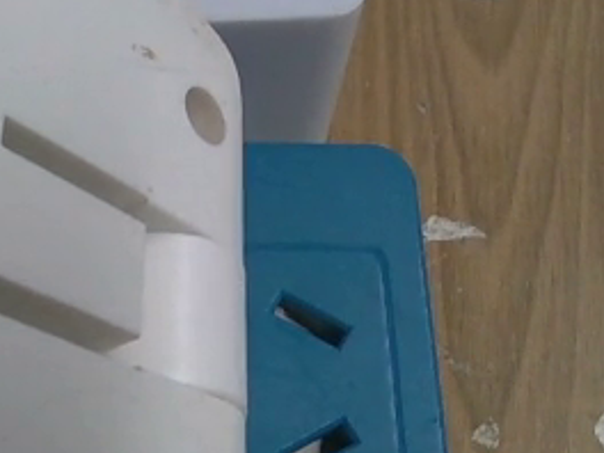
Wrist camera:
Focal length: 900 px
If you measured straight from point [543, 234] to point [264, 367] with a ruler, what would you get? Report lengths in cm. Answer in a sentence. As the crow flies, point [543, 234] to point [264, 367] is 12.2 cm.
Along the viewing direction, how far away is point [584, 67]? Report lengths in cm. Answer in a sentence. The z-distance from the camera to point [584, 67] is 22.1 cm.
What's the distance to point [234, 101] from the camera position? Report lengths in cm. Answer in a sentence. Seen from the camera, point [234, 101] lies at a depth of 8.9 cm.
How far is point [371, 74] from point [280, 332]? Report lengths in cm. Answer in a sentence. The 3D distance between point [371, 74] and point [280, 332] comes to 13.7 cm.
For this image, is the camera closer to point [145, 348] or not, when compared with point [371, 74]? yes
